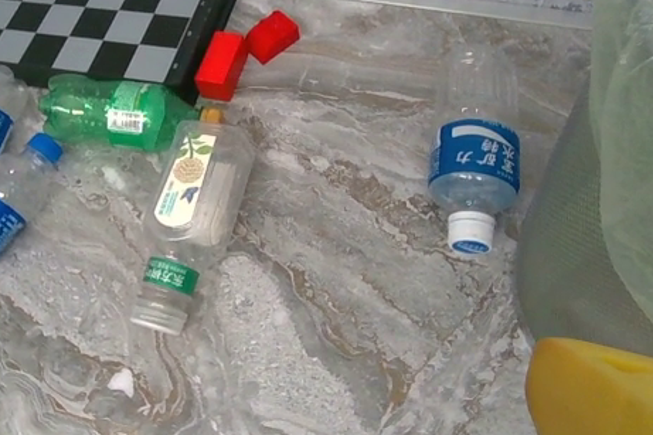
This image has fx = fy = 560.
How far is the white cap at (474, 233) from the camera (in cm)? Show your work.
Actual size ≈ 3.0 cm
Endpoints: (448, 233), (493, 233)
Size in pixels = 493 - 448 = 45 px
Depth = focal length · actual size / size in pixels = 560 · 3.0 / 45 = 37.3 cm
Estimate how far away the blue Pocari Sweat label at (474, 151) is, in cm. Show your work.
Actual size ≈ 5.9 cm
Endpoints: (433, 147), (519, 157)
Size in pixels = √((519 - 433)² + (157 - 147)²) = 87 px
Depth = focal length · actual size / size in pixels = 560 · 5.9 / 87 = 38.0 cm
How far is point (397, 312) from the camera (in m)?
0.404
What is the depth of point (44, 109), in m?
0.487
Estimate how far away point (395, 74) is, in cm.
51.0
